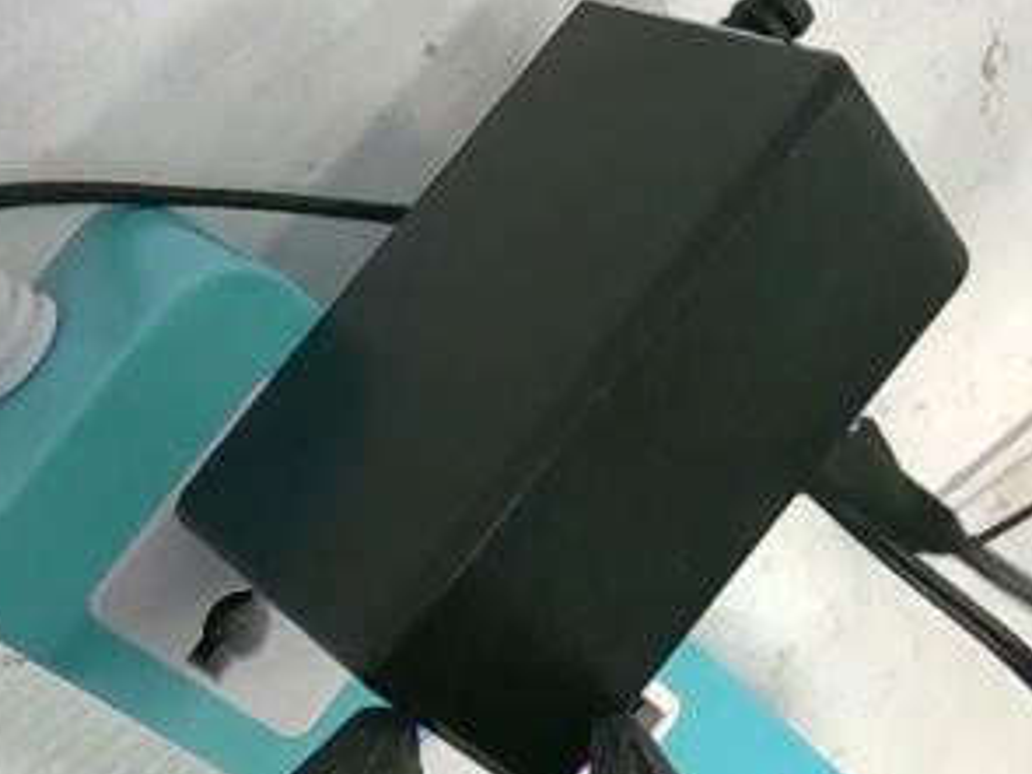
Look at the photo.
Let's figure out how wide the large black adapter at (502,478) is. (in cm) About 4.7 centimetres
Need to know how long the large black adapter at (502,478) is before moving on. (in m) About 0.071 metres
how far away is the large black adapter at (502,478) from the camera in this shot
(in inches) About 5.2 inches
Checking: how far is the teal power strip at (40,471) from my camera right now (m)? About 0.152 metres
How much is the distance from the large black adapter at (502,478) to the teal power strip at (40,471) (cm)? About 5.0 centimetres
